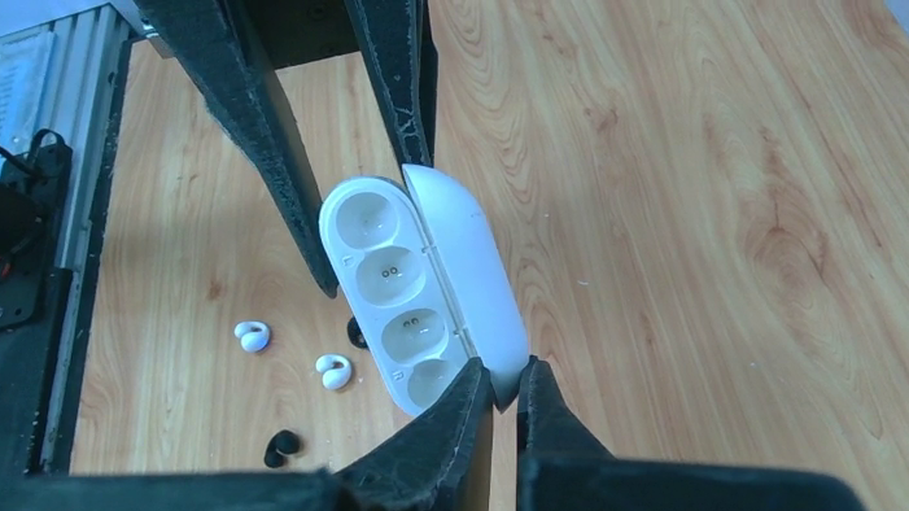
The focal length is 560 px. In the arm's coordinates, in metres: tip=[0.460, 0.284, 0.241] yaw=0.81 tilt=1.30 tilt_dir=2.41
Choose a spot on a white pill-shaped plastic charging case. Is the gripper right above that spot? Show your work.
White pill-shaped plastic charging case: pixel (411, 249)
Spot straight below the gripper: (500, 375)
Offset right in the picture ~ -0.017 m
Offset up in the picture ~ 0.024 m
Picture right, in the arm's axes = (cos(yaw), sin(yaw)) = (cos(0.81), sin(0.81)) = (0.689, 0.724)
Picture up, in the arm's axes = (-sin(yaw), cos(yaw)) = (-0.724, 0.689)
Move = offset right * picture right + offset up * picture up = -0.017 * (0.689, 0.724) + 0.024 * (-0.724, 0.689) = (-0.029, 0.004) m
Target = tip + move = (0.460, 0.284) + (-0.029, 0.004) = (0.431, 0.288) m
Length of the move = sqrt((-0.029)**2 + 0.004**2) = 0.029 m
Lined up (within 0.02 m)? 0.029 >= 0.02, so no
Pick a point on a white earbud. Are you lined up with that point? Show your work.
White earbud: pixel (250, 331)
Spot straight below the gripper: (500, 375)
Offset right in the picture ~ -0.236 m
Offset up in the picture ~ 0.114 m
Picture right, in the arm's axes = (cos(yaw), sin(yaw)) = (cos(0.81), sin(0.81)) = (0.689, 0.724)
Picture up, in the arm's axes = (-sin(yaw), cos(yaw)) = (-0.724, 0.689)
Move = offset right * picture right + offset up * picture up = -0.236 * (0.689, 0.724) + 0.114 * (-0.724, 0.689) = (-0.245, -0.092) m
Target = tip + move = (0.460, 0.284) + (-0.245, -0.092) = (0.215, 0.192) m
Length of the move = sqrt((-0.245)**2 + (-0.092)**2) = 0.262 m
Lined up (within 0.02 m)? 0.262 >= 0.02, so no
